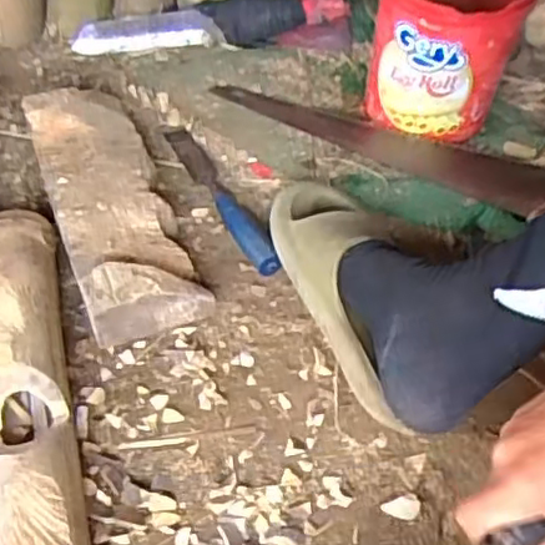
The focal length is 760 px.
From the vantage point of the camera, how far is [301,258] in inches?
25.83

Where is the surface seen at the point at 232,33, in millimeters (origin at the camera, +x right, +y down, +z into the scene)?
(-47, -257, 883)

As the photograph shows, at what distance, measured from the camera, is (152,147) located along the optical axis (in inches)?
32.08

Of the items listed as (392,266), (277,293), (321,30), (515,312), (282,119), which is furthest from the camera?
(321,30)

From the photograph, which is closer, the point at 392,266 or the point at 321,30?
the point at 392,266

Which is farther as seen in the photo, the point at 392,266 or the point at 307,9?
the point at 307,9

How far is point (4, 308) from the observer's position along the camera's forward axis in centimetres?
60.9

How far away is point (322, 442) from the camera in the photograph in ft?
1.947

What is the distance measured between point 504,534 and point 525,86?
594mm

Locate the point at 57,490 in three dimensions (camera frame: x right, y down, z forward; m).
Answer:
(-0.152, 0.155, 0.517)

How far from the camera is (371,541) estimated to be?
21.57 inches

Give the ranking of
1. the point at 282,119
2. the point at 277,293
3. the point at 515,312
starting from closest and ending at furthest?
the point at 515,312
the point at 277,293
the point at 282,119

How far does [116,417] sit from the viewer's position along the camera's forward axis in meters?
0.613

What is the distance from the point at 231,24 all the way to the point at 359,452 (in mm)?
510

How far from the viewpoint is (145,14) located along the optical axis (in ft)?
3.012

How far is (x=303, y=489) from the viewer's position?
56.8 centimetres

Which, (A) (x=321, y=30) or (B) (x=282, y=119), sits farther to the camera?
(A) (x=321, y=30)

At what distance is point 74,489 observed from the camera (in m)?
0.530

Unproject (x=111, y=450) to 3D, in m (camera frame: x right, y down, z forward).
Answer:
(-0.130, 0.145, 0.595)

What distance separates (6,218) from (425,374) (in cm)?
38.0

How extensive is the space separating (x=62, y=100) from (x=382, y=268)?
14.78 inches

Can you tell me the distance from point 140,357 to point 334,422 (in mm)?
177

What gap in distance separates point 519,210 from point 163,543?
17.40 inches
